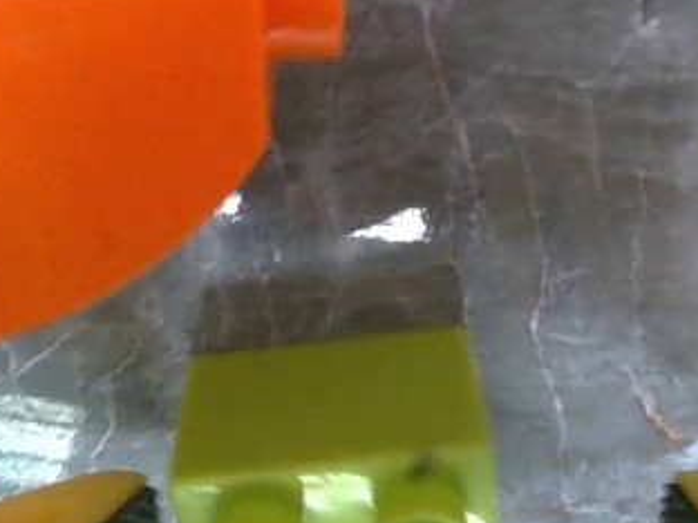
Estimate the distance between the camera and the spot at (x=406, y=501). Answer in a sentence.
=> The camera is separated from the spot at (x=406, y=501) by 8.5 cm.
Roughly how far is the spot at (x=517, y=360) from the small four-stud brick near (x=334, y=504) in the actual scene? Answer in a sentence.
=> The distance separating the spot at (x=517, y=360) and the small four-stud brick near (x=334, y=504) is roughly 2.9 cm.
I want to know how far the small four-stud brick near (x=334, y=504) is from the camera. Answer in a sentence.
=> The small four-stud brick near (x=334, y=504) appears at a camera distance of 8.8 cm.
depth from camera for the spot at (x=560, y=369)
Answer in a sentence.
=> The spot at (x=560, y=369) has a depth from the camera of 10.4 cm.
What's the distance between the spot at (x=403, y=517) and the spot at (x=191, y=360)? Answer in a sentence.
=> A string stretched from the spot at (x=403, y=517) to the spot at (x=191, y=360) would measure 3.1 cm.
